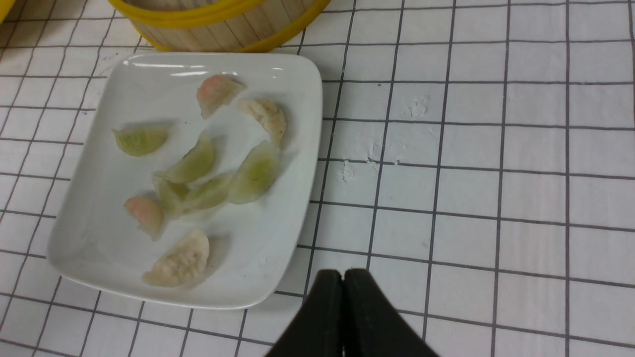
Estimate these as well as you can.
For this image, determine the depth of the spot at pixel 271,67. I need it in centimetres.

From the viewpoint of this photo, the spot at pixel 271,67 is 42.2 centimetres away.

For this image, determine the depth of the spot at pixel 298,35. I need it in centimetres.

From the viewpoint of this photo, the spot at pixel 298,35 is 45.0 centimetres away.

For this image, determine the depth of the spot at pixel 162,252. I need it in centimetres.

From the viewpoint of this photo, the spot at pixel 162,252 is 39.5 centimetres away.

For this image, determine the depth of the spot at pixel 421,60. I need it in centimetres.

From the viewpoint of this photo, the spot at pixel 421,60 is 40.6 centimetres away.

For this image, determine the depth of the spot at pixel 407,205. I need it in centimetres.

From the viewpoint of this photo, the spot at pixel 407,205 is 36.5 centimetres away.

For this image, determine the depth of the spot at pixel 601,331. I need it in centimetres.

From the viewpoint of this photo, the spot at pixel 601,331 is 30.4 centimetres away.

